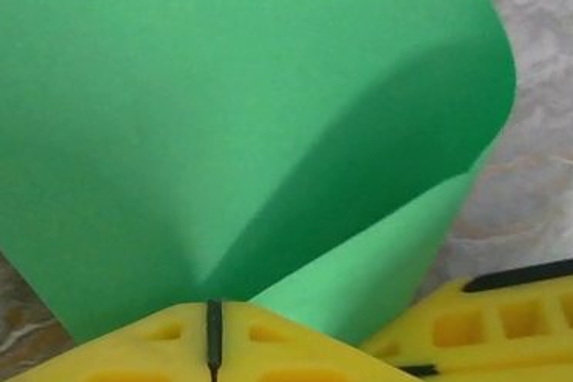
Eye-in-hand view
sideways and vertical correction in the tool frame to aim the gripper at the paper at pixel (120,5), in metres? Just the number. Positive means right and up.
[-0.013, 0.050]

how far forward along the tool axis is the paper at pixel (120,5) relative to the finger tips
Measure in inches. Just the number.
0.4

